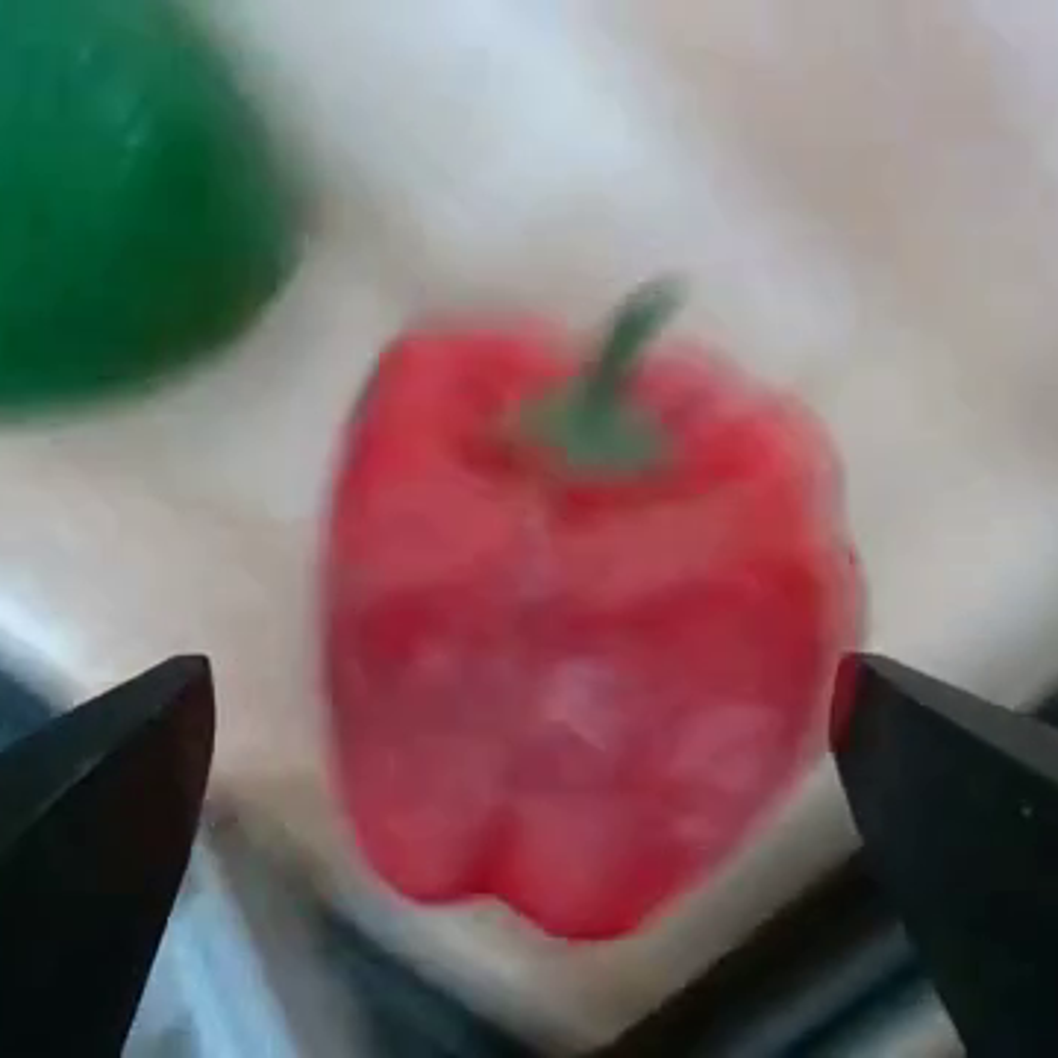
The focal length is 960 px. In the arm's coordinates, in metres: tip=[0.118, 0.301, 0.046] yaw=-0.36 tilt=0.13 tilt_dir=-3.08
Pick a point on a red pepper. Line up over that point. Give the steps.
Red pepper: at (580, 653)
Where the gripper would land: (531, 698)
Error right in the image: about 0.005 m
Error up in the image: about 0.006 m
Image right, in the arm's axes = (cos(yaw), sin(yaw)) = (cos(-0.36), sin(-0.36)) = (0.936, -0.352)
Image up, in the arm's axes = (-sin(yaw), cos(yaw)) = (0.352, 0.936)
Move = error right * image right + error up * image up = 0.005 * (0.936, -0.352) + 0.006 * (0.352, 0.936) = (0.007, 0.004) m
New position = tip + move = (0.118, 0.301) + (0.007, 0.004) = (0.125, 0.305) m
Distance to move = sqrt(0.007^2 + 0.004^2) = 0.008 m
Lined up before moving (within 0.02 m)? 0.008 < 0.02, so yes
